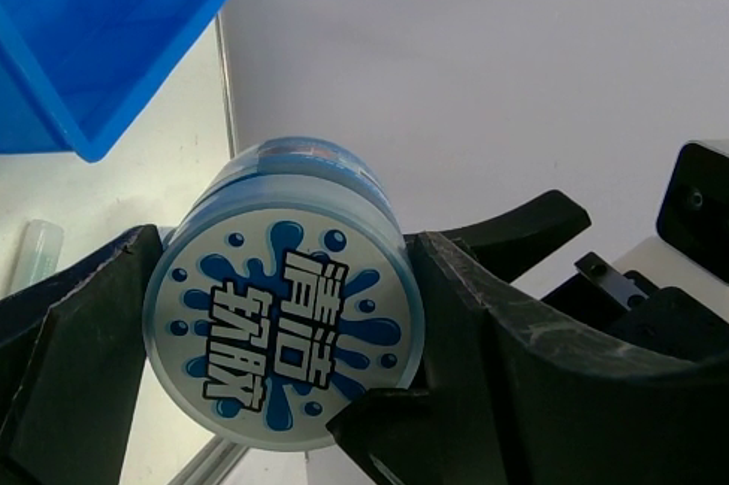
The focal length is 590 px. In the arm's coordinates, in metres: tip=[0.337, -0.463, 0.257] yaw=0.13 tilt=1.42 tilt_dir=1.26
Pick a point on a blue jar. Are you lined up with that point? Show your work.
Blue jar: pixel (284, 333)
Going straight down, the gripper lands: left of the image
Error right in the image ≈ -0.014 m (measured in the arm's xy plane; from this camera angle, the point appears right of the landing spot)
Error up in the image ≈ -0.022 m
Image right, in the arm's axes = (cos(yaw), sin(yaw)) = (cos(0.13), sin(0.13)) = (0.992, 0.130)
Image up, in the arm's axes = (-sin(yaw), cos(yaw)) = (-0.130, 0.992)
Move = error right * image right + error up * image up = -0.014 * (0.992, 0.130) + (-0.022) * (-0.130, 0.992) = (-0.011, -0.024) m
New position = tip + move = (0.337, -0.463) + (-0.011, -0.024) = (0.326, -0.487) m
Distance to move = sqrt((-0.011)^2 + (-0.024)^2) = 0.026 m
Lined up (within 0.02 m)? 0.026 >= 0.02, so no
